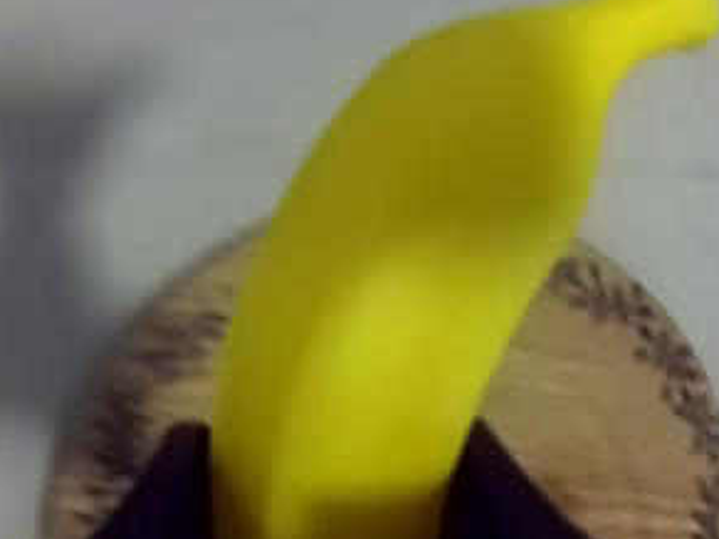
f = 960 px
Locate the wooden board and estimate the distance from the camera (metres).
(623, 451), 0.44 m
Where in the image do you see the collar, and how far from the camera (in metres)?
I can't tell, because I don't see any collar.
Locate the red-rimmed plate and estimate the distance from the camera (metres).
I can't answer that: there isn't a red-rimmed plate in the photo.
